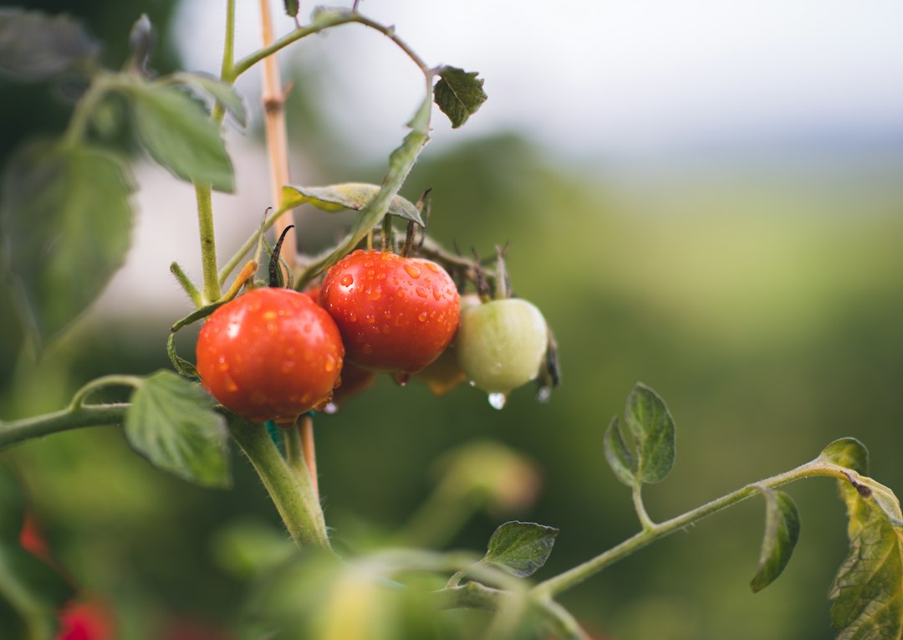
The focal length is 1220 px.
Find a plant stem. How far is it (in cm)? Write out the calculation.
Location: (679, 524)
Edge pixels: (533, 590), (836, 464)
Size in the image = √((836 − 533)² + (590 − 464)²) = 328 px
Physical size ≈ 8.8 cm
Distance = focal length × physical size ÷ size in the image = 1220 × 8.8 ÷ 328 = 32.7 cm
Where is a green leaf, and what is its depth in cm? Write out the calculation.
Location: (385, 190)
Edge pixels: (299, 285), (431, 92)
Size in the image = √((431 − 299)² + (285 − 92)²) = 234 px
Physical size ≈ 6.3 cm
Distance = focal length × physical size ÷ size in the image = 1220 × 6.3 ÷ 234 = 32.8 cm
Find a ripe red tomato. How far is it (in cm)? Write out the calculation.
Location: (269, 354)
Edge pixels: (196, 357), (343, 351)
Size in the image = √((343 − 196)² + (357 − 351)²) = 147 px
Physical size ≈ 4.0 cm
Distance = focal length × physical size ÷ size in the image = 1220 × 4.0 ÷ 147 = 33.2 cm
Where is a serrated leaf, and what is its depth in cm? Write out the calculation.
Location: (348, 199)
Edge pixels: (283, 190), (416, 208)
Size in the image = √((416 − 283)² + (208 − 190)²) = 134 px
Physical size ≈ 3.9 cm
Distance = focal length × physical size ÷ size in the image = 1220 × 3.9 ÷ 134 = 35.5 cm
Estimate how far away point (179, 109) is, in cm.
30.2
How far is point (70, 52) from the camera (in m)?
0.308
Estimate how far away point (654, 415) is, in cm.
36.2
